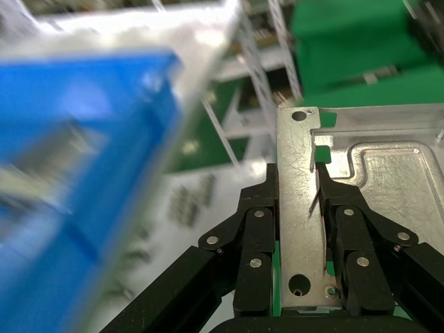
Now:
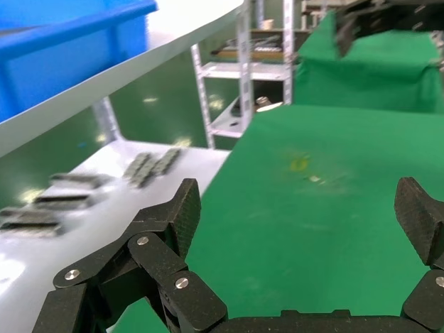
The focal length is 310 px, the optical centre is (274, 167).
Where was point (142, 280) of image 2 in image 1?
on the gripper
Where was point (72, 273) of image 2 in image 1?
on the gripper
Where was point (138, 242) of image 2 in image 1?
on the gripper
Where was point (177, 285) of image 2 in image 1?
on the gripper
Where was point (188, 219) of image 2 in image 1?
on the gripper
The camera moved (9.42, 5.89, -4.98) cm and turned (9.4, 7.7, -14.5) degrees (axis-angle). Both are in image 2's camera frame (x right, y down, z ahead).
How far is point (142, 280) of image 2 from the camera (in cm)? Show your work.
Same point in image 1: it moves with the camera, so can't triangulate
Depth by eye ≈ 10.4 cm
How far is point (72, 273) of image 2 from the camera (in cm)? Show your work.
Same point in image 1: it moves with the camera, so can't triangulate
Depth by eye ≈ 9.4 cm
